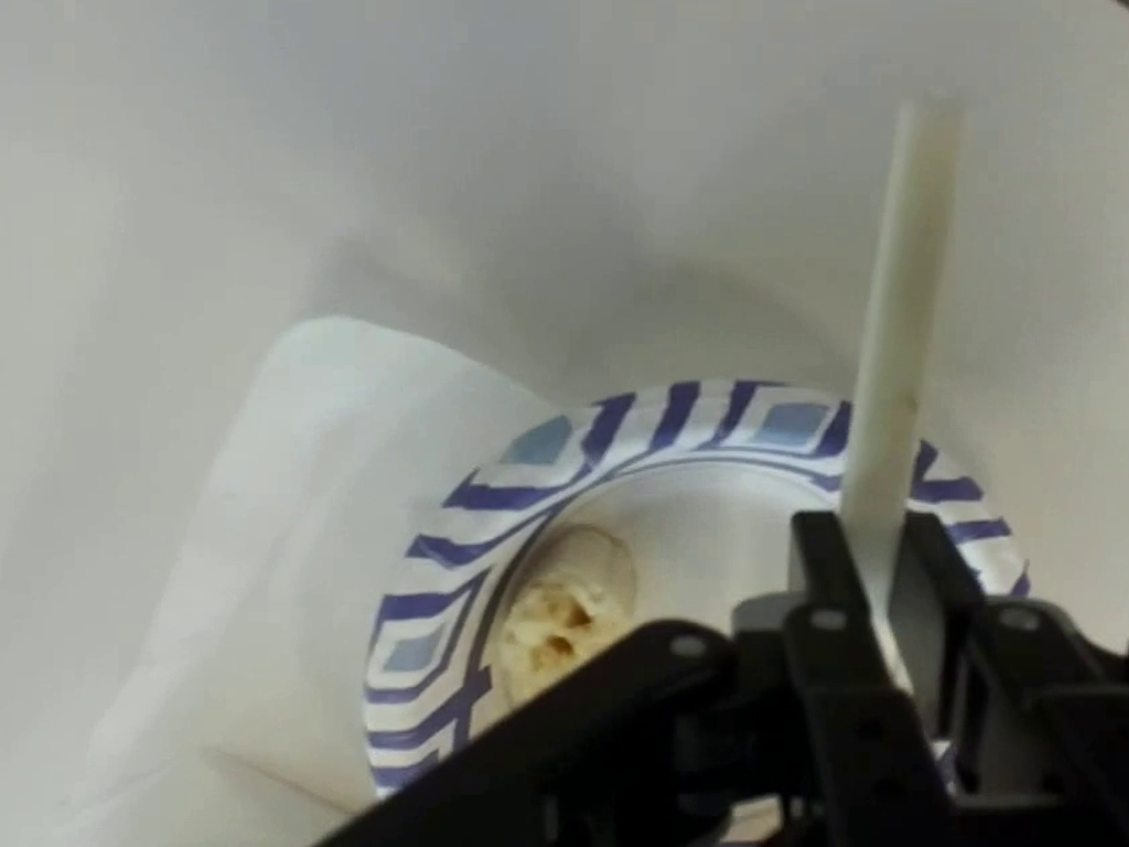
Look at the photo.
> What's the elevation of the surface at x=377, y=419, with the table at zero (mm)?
0
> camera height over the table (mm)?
227
